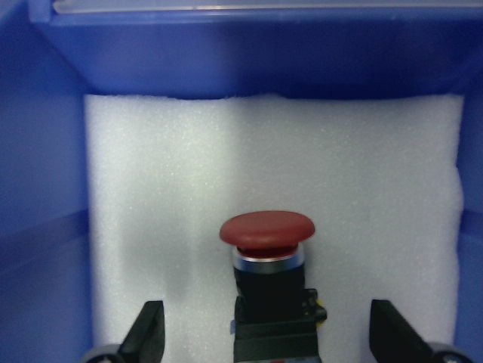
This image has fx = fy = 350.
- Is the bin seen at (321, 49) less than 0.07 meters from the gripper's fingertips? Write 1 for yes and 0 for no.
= 0
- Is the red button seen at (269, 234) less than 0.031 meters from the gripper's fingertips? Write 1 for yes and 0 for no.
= 0
